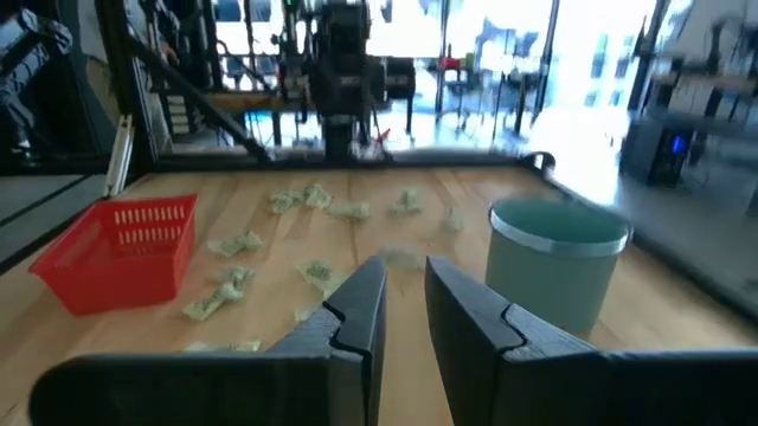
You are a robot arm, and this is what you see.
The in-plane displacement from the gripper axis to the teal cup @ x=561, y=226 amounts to 16.4 centimeters to the right and 8.5 centimeters down.
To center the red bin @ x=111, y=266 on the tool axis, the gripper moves 23.7 centimeters to the left and 10.4 centimeters down.
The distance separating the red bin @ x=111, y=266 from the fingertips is 32.3 centimeters.
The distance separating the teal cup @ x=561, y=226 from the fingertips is 30.3 centimeters.
